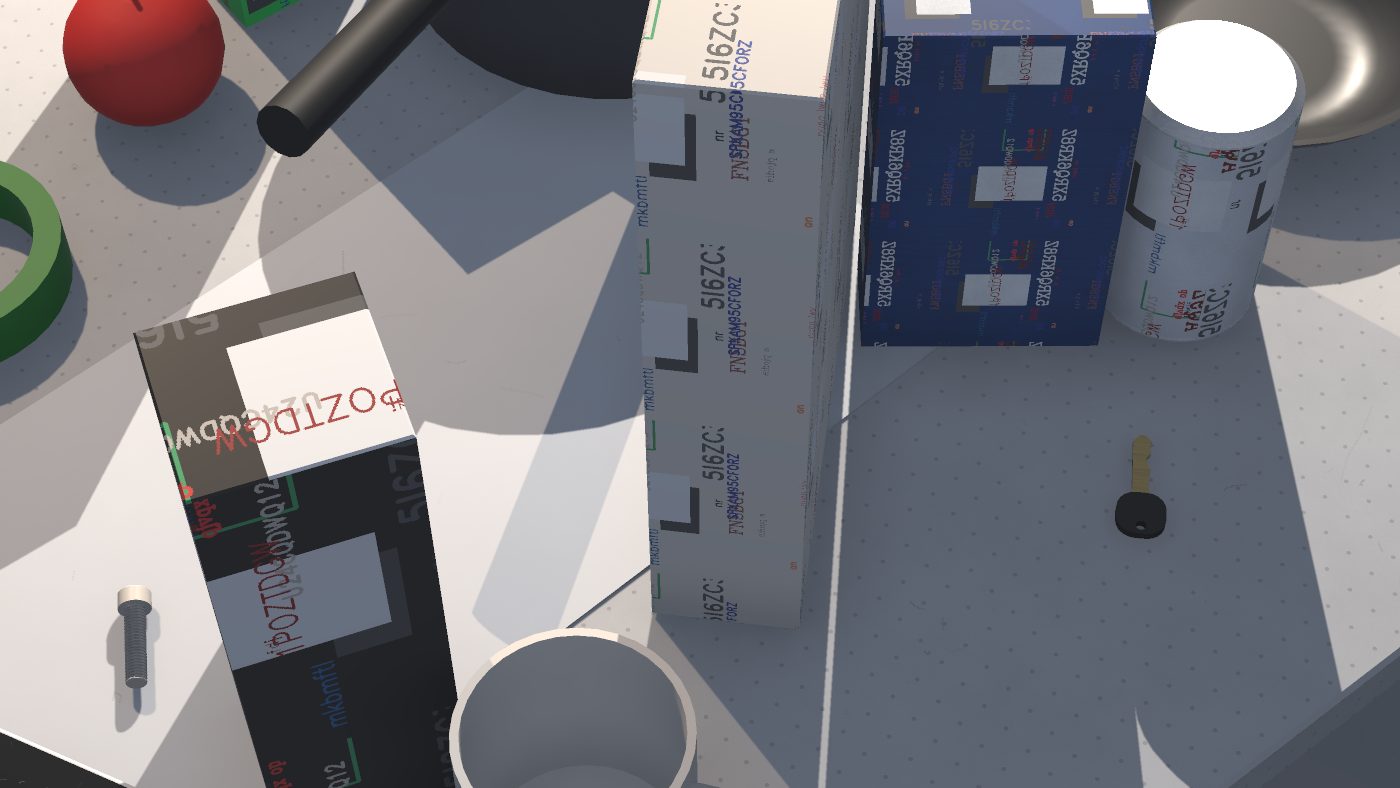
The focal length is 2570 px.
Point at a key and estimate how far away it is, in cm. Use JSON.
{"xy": [1140, 498], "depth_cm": 98.3}
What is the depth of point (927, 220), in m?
0.969
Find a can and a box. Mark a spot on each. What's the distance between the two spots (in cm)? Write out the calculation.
Can: pixel (1204, 179), depth ≈ 95.1 cm
Box: pixel (998, 168), depth ≈ 94.5 cm
Gap across the image ≈ 7.7 cm
Depth gap = 95.1 - 94.5 = 0.6 cm
Straight-line distance = √(gap across the image² + depth gap²) = √(7.7² + 0.6²) = 7.7 cm
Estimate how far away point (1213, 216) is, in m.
0.967
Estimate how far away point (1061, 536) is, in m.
0.977
